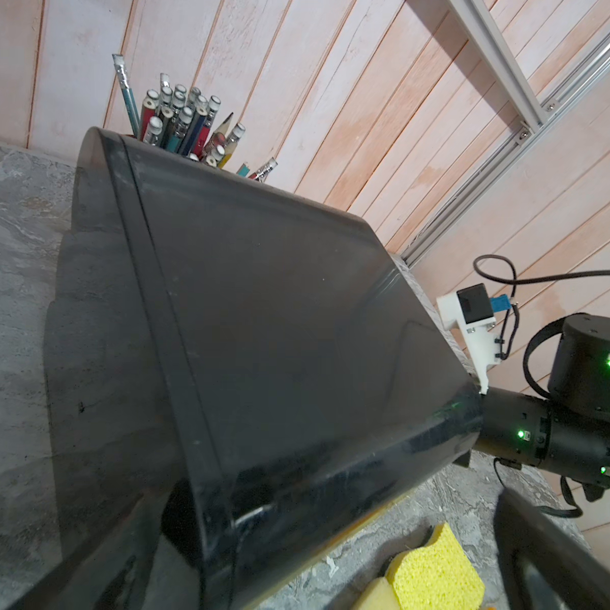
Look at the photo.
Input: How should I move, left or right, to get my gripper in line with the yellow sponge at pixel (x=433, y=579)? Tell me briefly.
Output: My answer: right.
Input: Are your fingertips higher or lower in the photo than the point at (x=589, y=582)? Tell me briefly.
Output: In the photo, the fingertips appear higher than the point at (x=589, y=582).
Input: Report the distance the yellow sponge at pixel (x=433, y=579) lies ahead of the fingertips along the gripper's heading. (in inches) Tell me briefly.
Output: Around 4.4 inches to go.
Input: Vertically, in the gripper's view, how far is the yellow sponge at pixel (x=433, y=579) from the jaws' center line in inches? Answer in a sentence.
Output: Shift 10.1 inches down to line up.
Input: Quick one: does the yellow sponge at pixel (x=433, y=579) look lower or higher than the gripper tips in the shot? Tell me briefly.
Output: In the shot, the yellow sponge at pixel (x=433, y=579) appears lower than the gripper tips.
